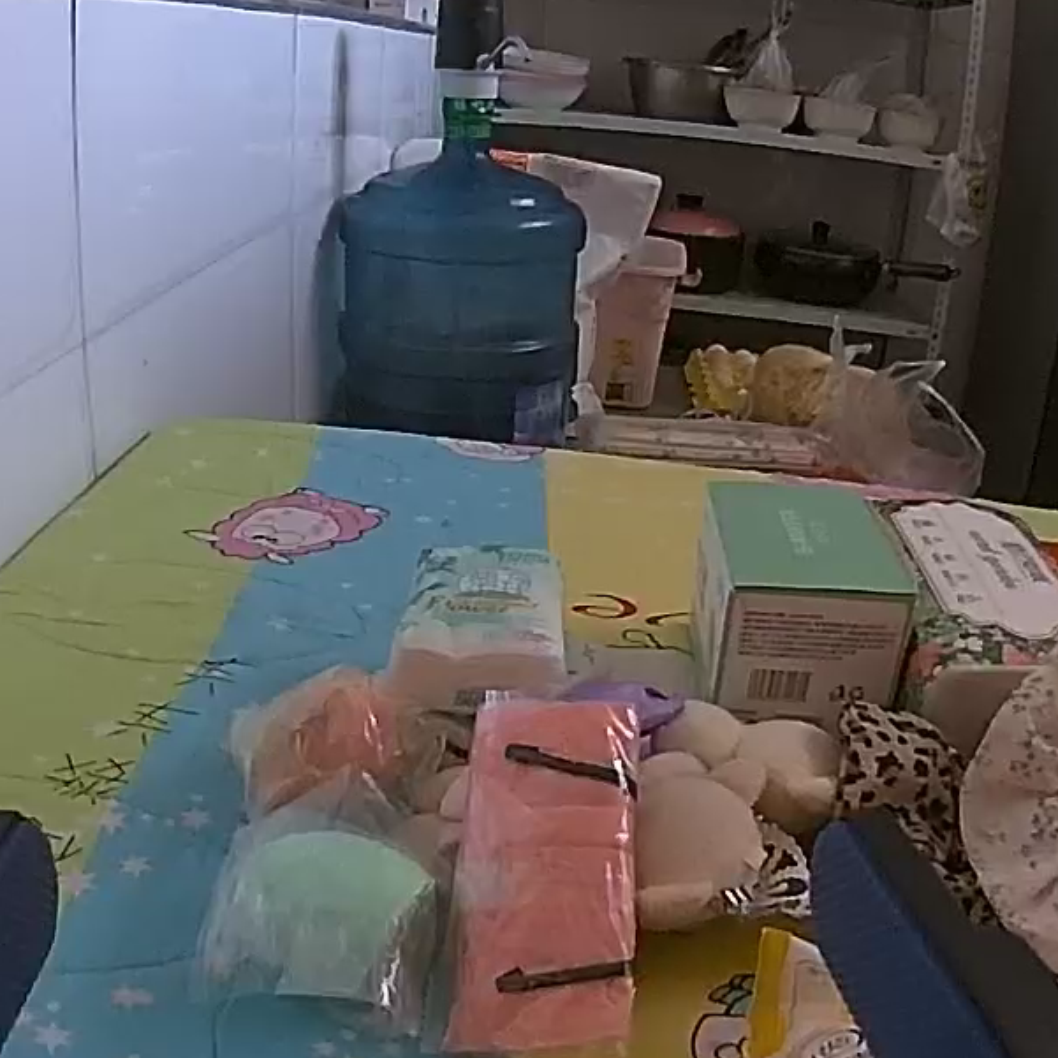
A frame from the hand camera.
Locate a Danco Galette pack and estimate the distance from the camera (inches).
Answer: no Danco Galette pack visible
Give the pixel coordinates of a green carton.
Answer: (805, 606)
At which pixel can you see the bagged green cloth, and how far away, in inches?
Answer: (314, 909), 10 inches
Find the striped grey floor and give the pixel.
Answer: not in the image
